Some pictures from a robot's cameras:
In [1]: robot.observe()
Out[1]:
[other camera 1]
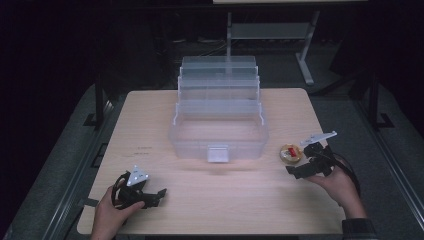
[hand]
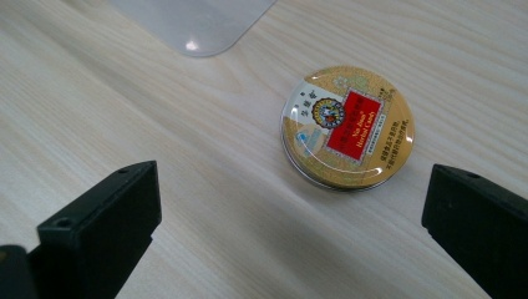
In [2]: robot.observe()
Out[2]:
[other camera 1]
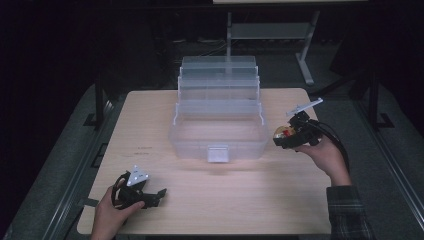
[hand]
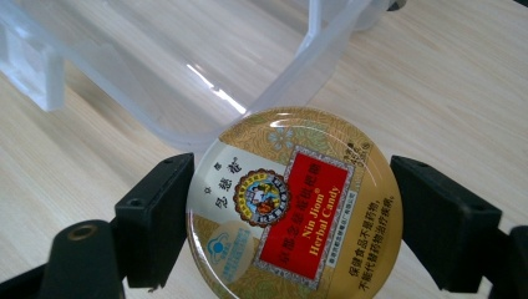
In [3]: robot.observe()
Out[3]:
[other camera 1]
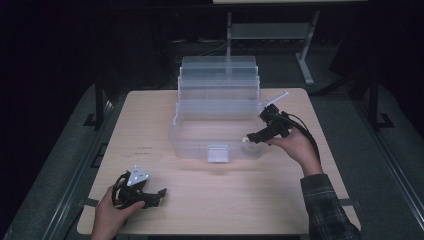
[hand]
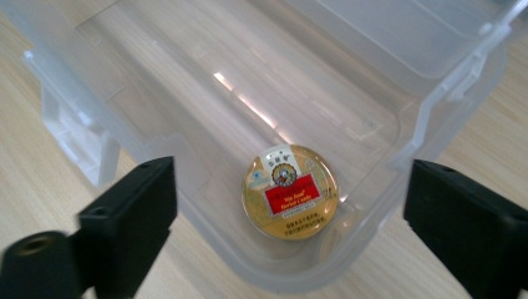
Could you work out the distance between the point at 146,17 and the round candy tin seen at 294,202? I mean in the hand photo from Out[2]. 0.291 meters.
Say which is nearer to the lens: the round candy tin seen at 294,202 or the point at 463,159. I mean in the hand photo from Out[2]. The round candy tin seen at 294,202.
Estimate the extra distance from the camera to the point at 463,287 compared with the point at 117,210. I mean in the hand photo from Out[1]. 0.075 meters.
